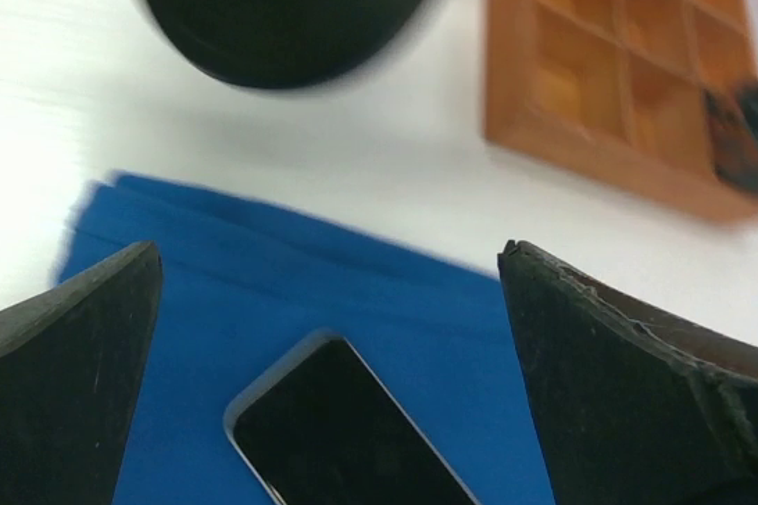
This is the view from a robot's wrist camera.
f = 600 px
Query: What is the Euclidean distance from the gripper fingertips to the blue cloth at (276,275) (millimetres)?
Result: Roughly 139 millimetres.
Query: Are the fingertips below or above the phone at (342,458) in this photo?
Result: Above.
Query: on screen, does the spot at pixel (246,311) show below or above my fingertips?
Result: Below.
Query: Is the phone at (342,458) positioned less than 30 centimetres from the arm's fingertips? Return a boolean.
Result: true
